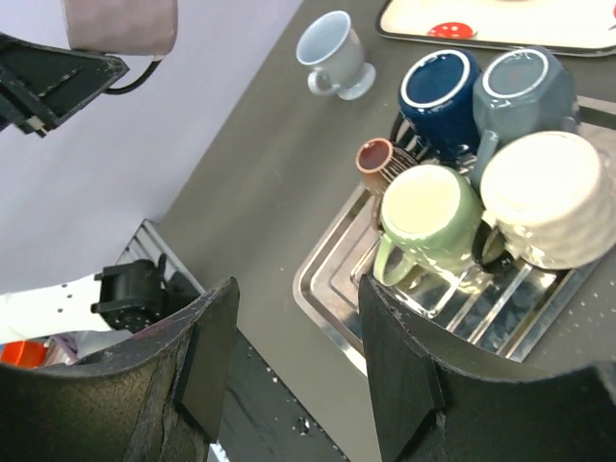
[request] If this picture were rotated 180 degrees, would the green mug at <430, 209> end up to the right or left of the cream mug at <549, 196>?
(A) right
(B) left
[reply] A
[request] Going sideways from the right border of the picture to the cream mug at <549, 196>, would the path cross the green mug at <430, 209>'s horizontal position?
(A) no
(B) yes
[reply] A
